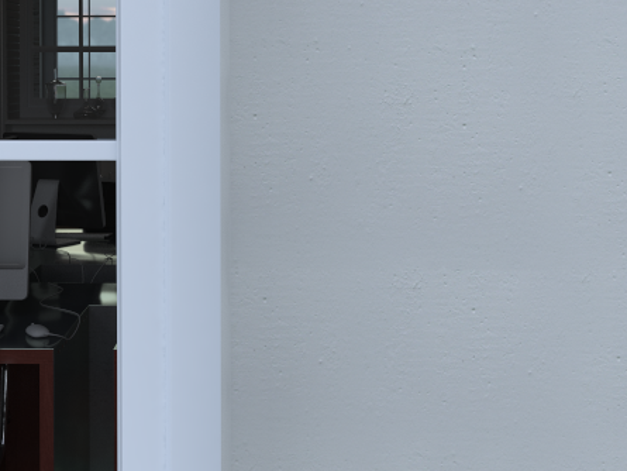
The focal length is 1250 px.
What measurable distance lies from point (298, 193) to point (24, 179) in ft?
7.81

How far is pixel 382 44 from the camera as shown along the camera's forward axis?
151 centimetres

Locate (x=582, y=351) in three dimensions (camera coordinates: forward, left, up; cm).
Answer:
(156, -32, -14)

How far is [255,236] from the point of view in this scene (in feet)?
5.03

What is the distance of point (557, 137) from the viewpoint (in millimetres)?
1527

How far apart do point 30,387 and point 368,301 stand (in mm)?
3124

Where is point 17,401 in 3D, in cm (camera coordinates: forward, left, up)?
(445, 105, -58)

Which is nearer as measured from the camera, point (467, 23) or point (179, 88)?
point (179, 88)

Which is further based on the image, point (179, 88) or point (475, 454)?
point (475, 454)

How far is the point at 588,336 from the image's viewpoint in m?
1.56

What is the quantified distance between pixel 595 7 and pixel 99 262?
3.61 meters

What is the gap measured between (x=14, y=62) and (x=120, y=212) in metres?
5.97

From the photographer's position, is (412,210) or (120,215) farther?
(412,210)

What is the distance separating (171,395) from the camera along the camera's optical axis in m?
1.42

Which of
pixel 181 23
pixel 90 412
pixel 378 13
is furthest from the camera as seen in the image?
pixel 90 412

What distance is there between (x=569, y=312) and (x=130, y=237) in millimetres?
544

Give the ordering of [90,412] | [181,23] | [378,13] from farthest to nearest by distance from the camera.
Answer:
[90,412] → [378,13] → [181,23]

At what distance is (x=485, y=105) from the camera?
4.98 ft

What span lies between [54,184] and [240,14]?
13.1 feet

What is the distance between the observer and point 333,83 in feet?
4.95

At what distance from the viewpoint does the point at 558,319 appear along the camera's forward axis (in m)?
1.56

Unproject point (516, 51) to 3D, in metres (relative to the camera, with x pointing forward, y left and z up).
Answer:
(1.51, -0.25, 0.22)

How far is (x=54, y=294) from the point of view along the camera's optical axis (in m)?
4.23
